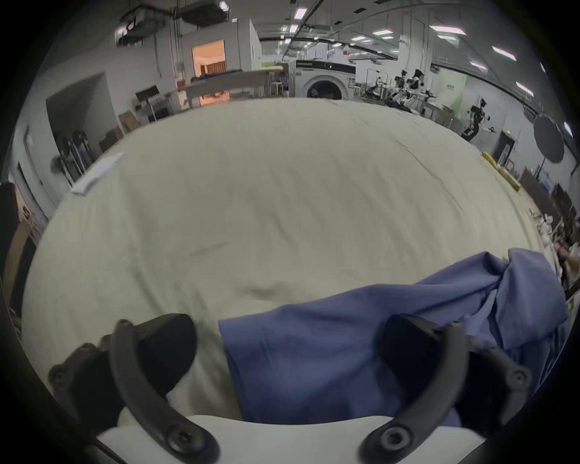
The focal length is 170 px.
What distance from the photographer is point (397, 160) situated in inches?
7.81

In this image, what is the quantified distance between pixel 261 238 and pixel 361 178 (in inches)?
4.73

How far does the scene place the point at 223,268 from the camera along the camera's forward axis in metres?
0.102

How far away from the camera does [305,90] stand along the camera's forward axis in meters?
1.234

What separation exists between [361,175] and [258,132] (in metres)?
0.178

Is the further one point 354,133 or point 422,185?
point 354,133

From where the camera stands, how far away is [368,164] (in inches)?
7.15

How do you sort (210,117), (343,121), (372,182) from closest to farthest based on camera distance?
(372,182) < (343,121) < (210,117)

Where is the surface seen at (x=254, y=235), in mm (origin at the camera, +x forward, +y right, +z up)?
(117, -25, -2)

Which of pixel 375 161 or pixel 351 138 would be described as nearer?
pixel 375 161

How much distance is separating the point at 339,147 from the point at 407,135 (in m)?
0.253

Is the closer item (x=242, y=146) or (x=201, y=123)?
(x=242, y=146)

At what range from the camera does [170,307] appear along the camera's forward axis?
0.272 feet

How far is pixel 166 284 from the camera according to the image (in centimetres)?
9.2

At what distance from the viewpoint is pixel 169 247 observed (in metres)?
0.109

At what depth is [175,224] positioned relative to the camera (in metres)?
0.121

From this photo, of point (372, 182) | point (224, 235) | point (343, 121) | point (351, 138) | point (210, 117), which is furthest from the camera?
point (210, 117)

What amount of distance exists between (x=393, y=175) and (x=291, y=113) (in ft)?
0.931

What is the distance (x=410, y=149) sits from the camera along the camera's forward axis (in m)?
0.234

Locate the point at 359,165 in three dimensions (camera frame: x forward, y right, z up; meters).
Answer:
(0.179, 0.080, 0.077)

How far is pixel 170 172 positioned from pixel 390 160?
0.289 m

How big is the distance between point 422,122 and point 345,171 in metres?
0.733

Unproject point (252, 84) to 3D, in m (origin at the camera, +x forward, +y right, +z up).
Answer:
(1.059, -0.319, 1.242)
